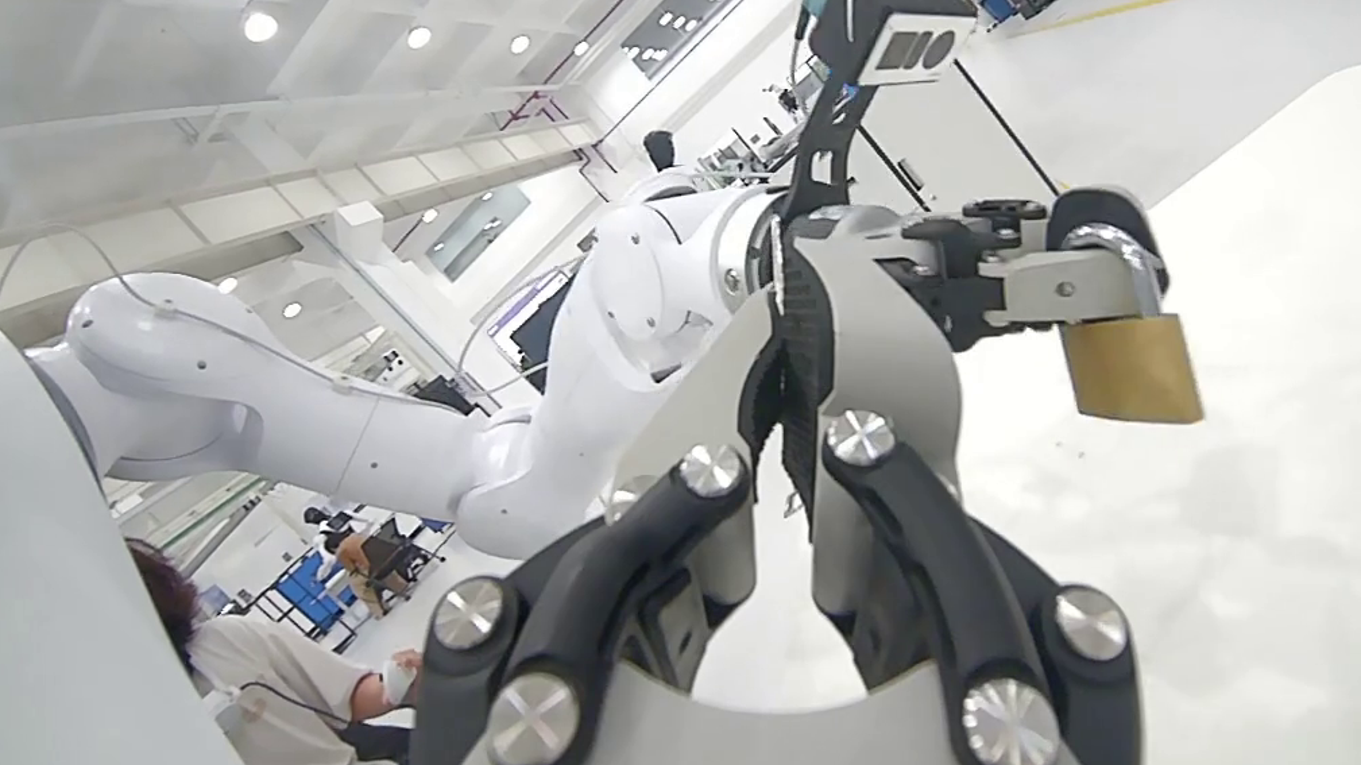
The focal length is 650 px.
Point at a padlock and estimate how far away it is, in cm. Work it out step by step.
Pixel: (1132, 370)
Opposite edges: (1064, 341), (1175, 315)
Size in pixels = sqrt((1175 - 1064)**2 + (341 - 315)**2) = 114 px
True size ~ 3.7 cm
Distance = focal length * true size / size in pixels = 650 * 3.7 / 114 = 21.1 cm
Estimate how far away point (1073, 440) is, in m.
0.41
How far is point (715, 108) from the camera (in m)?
6.00
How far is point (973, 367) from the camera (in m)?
0.58
